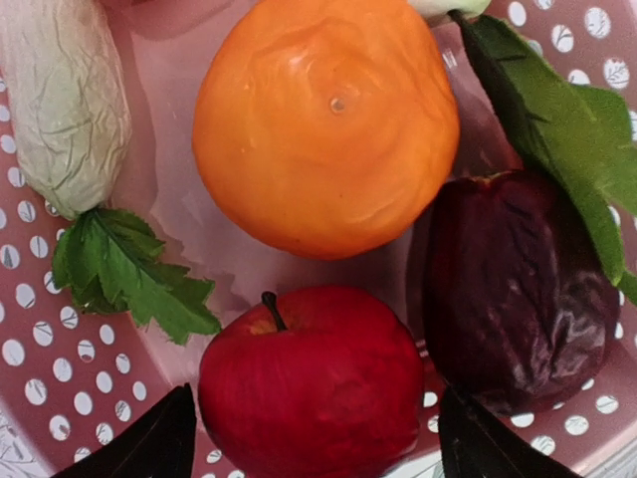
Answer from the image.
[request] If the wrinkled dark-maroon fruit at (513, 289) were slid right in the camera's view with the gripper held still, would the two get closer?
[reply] no
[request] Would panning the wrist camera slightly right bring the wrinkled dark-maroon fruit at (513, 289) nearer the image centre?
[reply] yes
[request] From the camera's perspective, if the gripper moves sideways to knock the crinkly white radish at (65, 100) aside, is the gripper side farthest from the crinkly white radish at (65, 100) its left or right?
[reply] right
